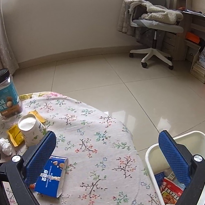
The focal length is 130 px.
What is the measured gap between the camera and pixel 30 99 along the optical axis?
447mm

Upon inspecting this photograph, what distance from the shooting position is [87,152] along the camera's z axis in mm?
288

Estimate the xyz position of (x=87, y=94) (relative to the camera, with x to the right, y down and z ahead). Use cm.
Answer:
(-10.8, -5.8, 92.2)

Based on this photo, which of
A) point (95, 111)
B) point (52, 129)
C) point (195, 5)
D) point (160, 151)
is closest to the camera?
point (160, 151)

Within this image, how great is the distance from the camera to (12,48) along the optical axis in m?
1.180

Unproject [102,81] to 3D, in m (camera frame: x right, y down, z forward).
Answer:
(0.001, -0.176, 1.050)

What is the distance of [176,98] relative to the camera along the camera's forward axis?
850mm

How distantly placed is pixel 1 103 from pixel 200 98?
4.158 feet

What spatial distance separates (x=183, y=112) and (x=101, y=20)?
1.326 meters

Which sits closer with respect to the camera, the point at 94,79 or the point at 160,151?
the point at 160,151

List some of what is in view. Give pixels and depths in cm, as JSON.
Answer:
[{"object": "blue box", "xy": [51, 176], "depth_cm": 22.0}, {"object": "office chair", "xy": [153, 24], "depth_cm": 90.5}, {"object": "white bin", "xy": [200, 141], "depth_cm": 29.4}, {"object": "red packet", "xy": [170, 191], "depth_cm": 31.5}]

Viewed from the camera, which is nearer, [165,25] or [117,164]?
[117,164]

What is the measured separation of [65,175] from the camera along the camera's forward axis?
9.48 inches

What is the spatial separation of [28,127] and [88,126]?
163mm

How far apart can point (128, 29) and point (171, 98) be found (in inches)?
38.84

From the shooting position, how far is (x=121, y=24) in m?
1.281

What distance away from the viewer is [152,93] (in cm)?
90.2

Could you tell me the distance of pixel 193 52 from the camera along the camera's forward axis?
52.16 inches
